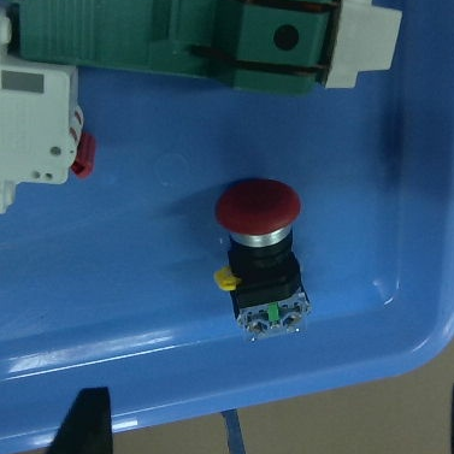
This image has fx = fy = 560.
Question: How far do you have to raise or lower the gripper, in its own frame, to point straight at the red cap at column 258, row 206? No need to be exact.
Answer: 4 cm up

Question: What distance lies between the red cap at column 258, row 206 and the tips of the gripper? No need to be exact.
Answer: 10 cm

